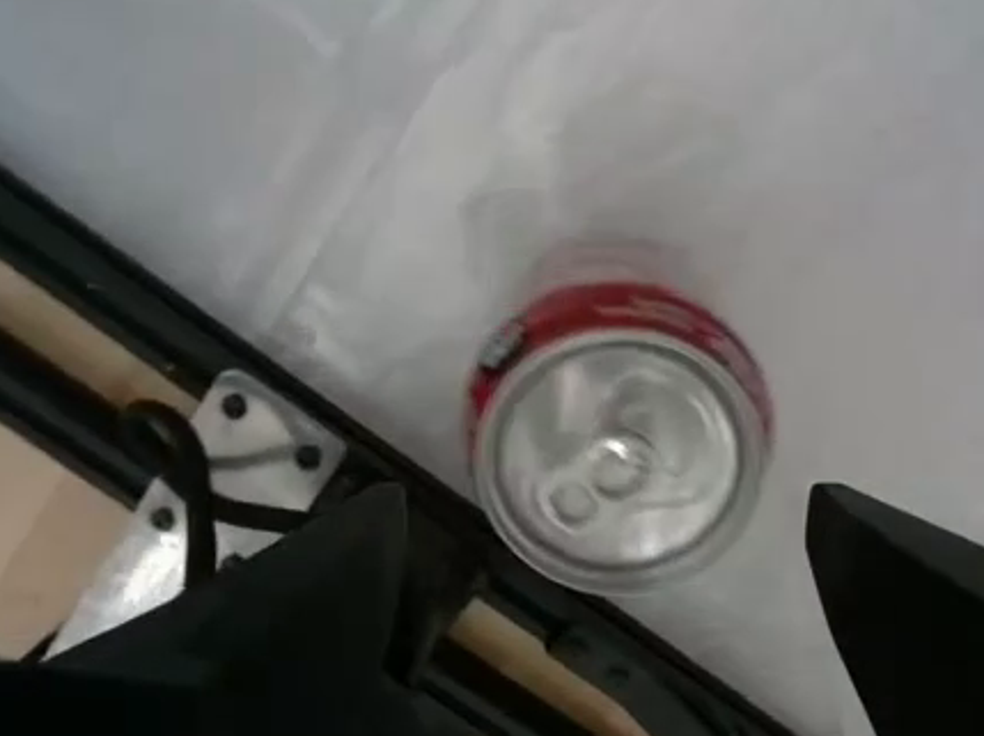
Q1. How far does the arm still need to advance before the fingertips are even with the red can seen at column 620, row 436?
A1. 8.6 centimetres.

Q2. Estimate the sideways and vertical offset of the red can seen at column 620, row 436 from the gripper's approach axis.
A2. Right 1.3 centimetres, then down 2.6 centimetres.

